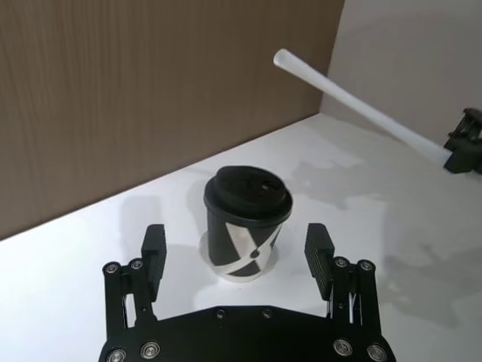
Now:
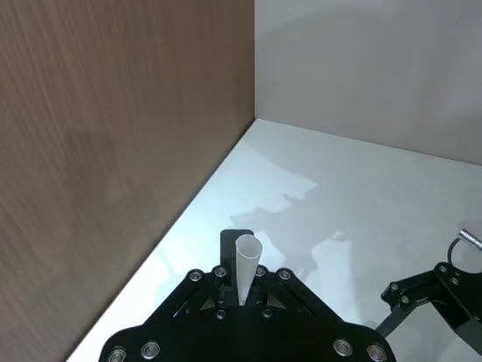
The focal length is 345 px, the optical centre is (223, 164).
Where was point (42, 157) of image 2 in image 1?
out of view
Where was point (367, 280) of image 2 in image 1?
[414, 220]
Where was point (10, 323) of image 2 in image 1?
[94, 116]
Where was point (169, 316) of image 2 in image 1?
on the gripper
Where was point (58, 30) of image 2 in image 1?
out of view
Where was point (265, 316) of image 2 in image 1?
on the gripper
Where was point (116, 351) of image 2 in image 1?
on the gripper
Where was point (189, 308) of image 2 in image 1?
on the gripper
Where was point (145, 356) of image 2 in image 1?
on the gripper
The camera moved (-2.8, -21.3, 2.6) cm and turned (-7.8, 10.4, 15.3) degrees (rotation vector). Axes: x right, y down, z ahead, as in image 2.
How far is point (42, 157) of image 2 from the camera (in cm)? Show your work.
Same point in image 1: out of view, so can't triangulate
Depth by eye ≈ 32.1 cm
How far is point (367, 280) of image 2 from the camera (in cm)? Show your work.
Same point in image 1: (414, 220)
Lens distortion: small
Without the rotation = (414, 220) rotated by (7.8, -10.4, -15.3) degrees = (340, 130)
Disparity in y = 130 - 280 = -150 px
Pixels from centre = 130 - 164 = -34 px
Depth = (focal length · move down - pixels from centre · move ahead) / disparity = (345 · (-21.3) - (-34) · 2.6) / (-150) = (-7348.5 - (-88.4)) / (-150) = -7260.1 / (-150) = 48.4 cm
